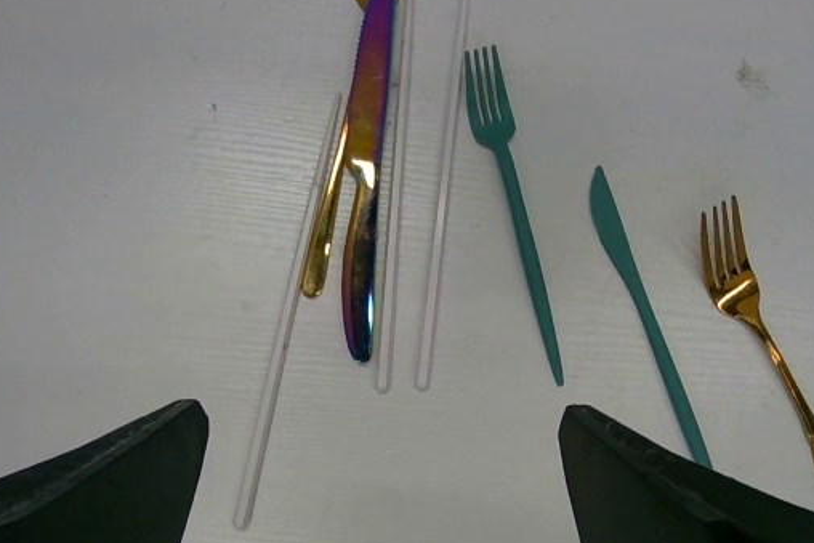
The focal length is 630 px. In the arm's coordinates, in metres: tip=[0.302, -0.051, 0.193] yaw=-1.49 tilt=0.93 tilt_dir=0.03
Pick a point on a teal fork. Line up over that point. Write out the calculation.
Teal fork: pixel (492, 119)
Where the gripper would land: (372, 394)
Offset right in the picture: about 0.062 m
Offset up in the picture: about 0.144 m
Picture right, in the arm's axes = (cos(yaw), sin(yaw)) = (cos(-1.49), sin(-1.49)) = (0.081, -0.997)
Picture up, in the arm's axes = (-sin(yaw), cos(yaw)) = (0.997, 0.081)
Move = offset right * picture right + offset up * picture up = 0.062 * (0.081, -0.997) + 0.144 * (0.997, 0.081) = (0.149, -0.050) m
Goal = tip + move = (0.302, -0.051) + (0.149, -0.050) = (0.451, -0.101) m
Distance to move = sqrt(0.149^2 + (-0.050)^2) = 0.157 m
Lined up before moving (within 0.02 m)? 0.157 >= 0.02, so no
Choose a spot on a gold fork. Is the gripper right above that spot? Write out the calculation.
Gold fork: pixel (729, 279)
Where the gripper would land: (372, 394)
Offset right in the picture: about 0.190 m
Offset up in the picture: about 0.062 m
Picture right, in the arm's axes = (cos(yaw), sin(yaw)) = (cos(-1.49), sin(-1.49)) = (0.081, -0.997)
Picture up, in the arm's axes = (-sin(yaw), cos(yaw)) = (0.997, 0.081)
Move = offset right * picture right + offset up * picture up = 0.190 * (0.081, -0.997) + 0.062 * (0.997, 0.081) = (0.077, -0.184) m
Goal = tip + move = (0.302, -0.051) + (0.077, -0.184) = (0.379, -0.235) m
Distance to move = sqrt(0.077^2 + (-0.184)^2) = 0.199 m
Lined up (within 0.02 m)? 0.199 >= 0.02, so no
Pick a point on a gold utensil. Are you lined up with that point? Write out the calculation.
Gold utensil: pixel (318, 258)
Where the gripper would land: (372, 394)
Offset right in the picture: about -0.028 m
Offset up in the picture: about 0.071 m
Picture right, in the arm's axes = (cos(yaw), sin(yaw)) = (cos(-1.49), sin(-1.49)) = (0.081, -0.997)
Picture up, in the arm's axes = (-sin(yaw), cos(yaw)) = (0.997, 0.081)
Move = offset right * picture right + offset up * picture up = -0.028 * (0.081, -0.997) + 0.071 * (0.997, 0.081) = (0.069, 0.034) m
Goal = tip + move = (0.302, -0.051) + (0.069, 0.034) = (0.371, -0.017) m
Distance to move = sqrt(0.069^2 + 0.034^2) = 0.077 m
Lined up (within 0.02 m)? 0.077 >= 0.02, so no
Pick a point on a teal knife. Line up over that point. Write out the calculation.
Teal knife: pixel (606, 215)
Where the gripper would land: (372, 394)
Offset right in the picture: about 0.123 m
Offset up in the picture: about 0.095 m
Picture right, in the arm's axes = (cos(yaw), sin(yaw)) = (cos(-1.49), sin(-1.49)) = (0.081, -0.997)
Picture up, in the arm's axes = (-sin(yaw), cos(yaw)) = (0.997, 0.081)
Move = offset right * picture right + offset up * picture up = 0.123 * (0.081, -0.997) + 0.095 * (0.997, 0.081) = (0.105, -0.115) m
Goal = tip + move = (0.302, -0.051) + (0.105, -0.115) = (0.407, -0.166) m
Distance to move = sqrt(0.105^2 + (-0.115)^2) = 0.156 m
Lined up before moving (within 0.02 m)? 0.156 >= 0.02, so no
